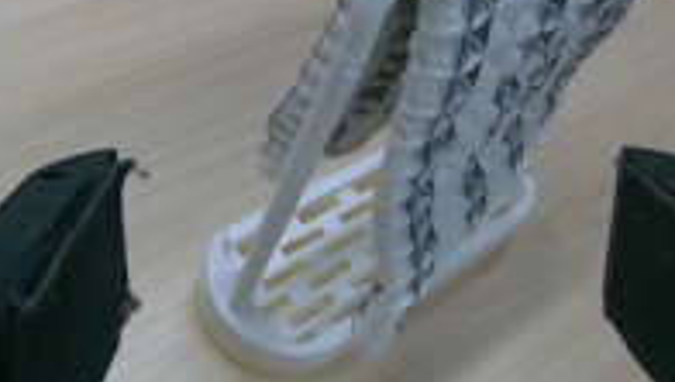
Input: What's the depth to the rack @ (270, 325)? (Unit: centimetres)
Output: 27.3cm, roughly.
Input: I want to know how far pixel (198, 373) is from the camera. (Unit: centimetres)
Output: Maybe 28.0cm.
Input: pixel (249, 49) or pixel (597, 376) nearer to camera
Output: Closer: pixel (597, 376)
